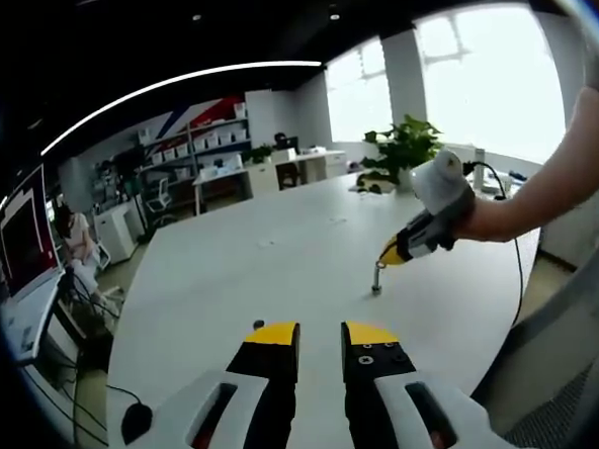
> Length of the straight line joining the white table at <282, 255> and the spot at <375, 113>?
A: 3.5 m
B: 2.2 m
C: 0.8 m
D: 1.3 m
A
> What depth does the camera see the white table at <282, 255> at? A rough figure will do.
0.6 m
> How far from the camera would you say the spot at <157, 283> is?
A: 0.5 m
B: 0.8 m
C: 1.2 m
A
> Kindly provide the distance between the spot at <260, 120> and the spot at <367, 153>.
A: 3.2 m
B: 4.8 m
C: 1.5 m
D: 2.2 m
A
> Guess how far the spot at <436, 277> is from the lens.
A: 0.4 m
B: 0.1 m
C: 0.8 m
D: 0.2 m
A
